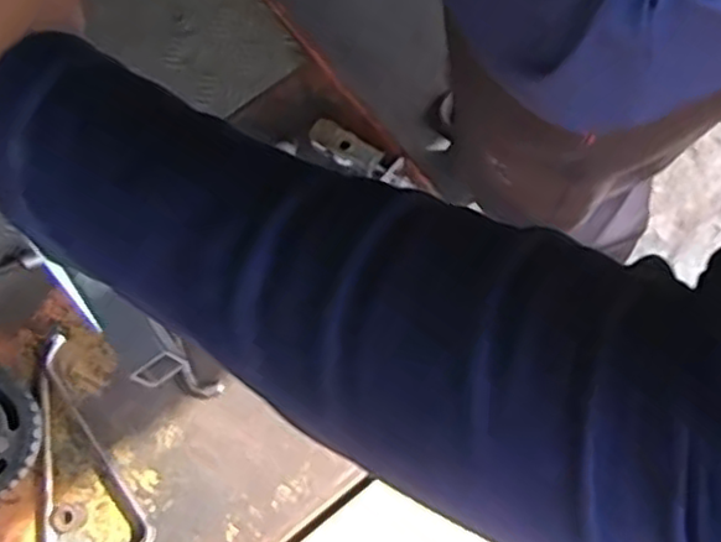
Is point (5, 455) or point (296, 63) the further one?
point (296, 63)

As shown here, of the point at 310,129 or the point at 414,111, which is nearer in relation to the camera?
the point at 310,129

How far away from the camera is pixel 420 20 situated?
1.310 metres

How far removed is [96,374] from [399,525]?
453 mm

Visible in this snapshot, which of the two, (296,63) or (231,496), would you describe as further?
(296,63)

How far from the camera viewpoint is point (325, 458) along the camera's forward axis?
79.2 centimetres

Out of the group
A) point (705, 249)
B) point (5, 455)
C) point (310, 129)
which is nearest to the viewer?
point (5, 455)

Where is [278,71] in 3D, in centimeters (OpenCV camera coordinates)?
(-9.3, -22.6, 89.2)

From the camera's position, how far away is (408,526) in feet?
3.435

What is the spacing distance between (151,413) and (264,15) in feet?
1.523

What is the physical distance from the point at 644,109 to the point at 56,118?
0.325 m

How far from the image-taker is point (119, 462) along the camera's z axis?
31.54 inches

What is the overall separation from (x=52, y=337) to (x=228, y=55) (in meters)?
0.363

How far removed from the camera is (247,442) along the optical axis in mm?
805

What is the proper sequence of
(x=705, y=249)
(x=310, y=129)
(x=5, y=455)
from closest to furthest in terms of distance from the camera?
(x=5, y=455) → (x=310, y=129) → (x=705, y=249)

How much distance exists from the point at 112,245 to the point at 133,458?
63.9 centimetres

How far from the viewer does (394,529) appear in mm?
1046

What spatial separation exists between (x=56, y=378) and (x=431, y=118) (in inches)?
29.90

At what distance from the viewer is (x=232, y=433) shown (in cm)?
80.8

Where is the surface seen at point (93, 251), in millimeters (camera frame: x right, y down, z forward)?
(-72, -5, 218)

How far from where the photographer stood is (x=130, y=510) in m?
0.790

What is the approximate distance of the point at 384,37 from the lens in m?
1.304

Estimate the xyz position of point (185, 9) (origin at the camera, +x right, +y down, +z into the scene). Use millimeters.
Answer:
(-202, -303, 919)
